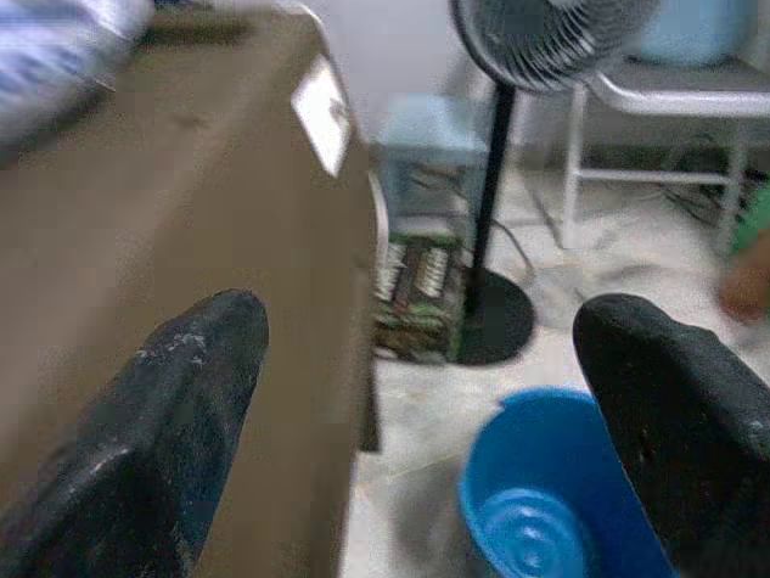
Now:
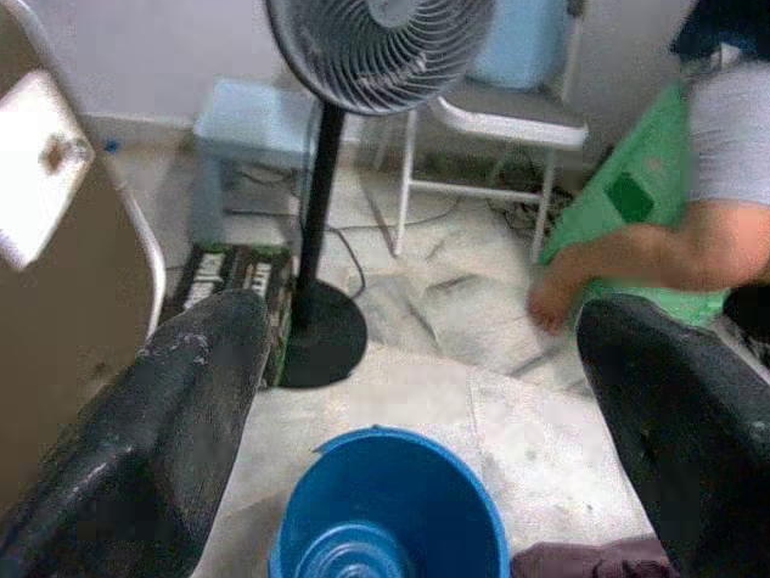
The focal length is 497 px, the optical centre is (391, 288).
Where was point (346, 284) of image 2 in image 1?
[513, 273]
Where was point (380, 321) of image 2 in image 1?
[548, 308]
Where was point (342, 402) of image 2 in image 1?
[514, 380]
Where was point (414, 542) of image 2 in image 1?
[592, 513]
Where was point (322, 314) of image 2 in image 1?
[492, 299]
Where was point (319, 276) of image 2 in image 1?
[488, 266]
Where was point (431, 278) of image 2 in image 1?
[602, 267]
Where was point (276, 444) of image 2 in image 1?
[453, 414]
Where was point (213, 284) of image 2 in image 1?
[398, 269]
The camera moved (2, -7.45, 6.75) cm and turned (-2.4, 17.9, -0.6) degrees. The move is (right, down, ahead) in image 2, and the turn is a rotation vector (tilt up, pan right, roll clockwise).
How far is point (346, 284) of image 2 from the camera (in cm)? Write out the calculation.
Same point in image 1: (513, 273)
Lens distortion: small
Without the rotation = (513, 273) rotated by (2.4, -17.9, 0.6) degrees = (356, 253)
Disparity in y = 253 − 284 = -31 px
Pixels from centre = 253 − 288 = -35 px
Depth = (focal length × move down − pixels from centre × move ahead) / disparity = (497 × (-7.45) − (-35) × 6.75) / (-31) = (-3702.65 − (-236.25)) / (-31) = -3466.4 / (-31) = 111.8 cm
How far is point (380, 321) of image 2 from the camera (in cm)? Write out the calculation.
Same point in image 1: (548, 308)
Lens distortion: small
Without the rotation = (548, 308) rotated by (2.4, -17.9, 0.6) degrees = (388, 287)
Disparity in y = 287 − 321 = -34 px
Pixels from centre = 287 − 288 = -1 px
Depth = (focal length × move down − pixels from centre × move ahead) / disparity = (497 × (-7.45) − (-1) × 6.75) / (-34) = (-3702.65 − (-6.75)) / (-34) = -3695.9 / (-34) = 108.7 cm
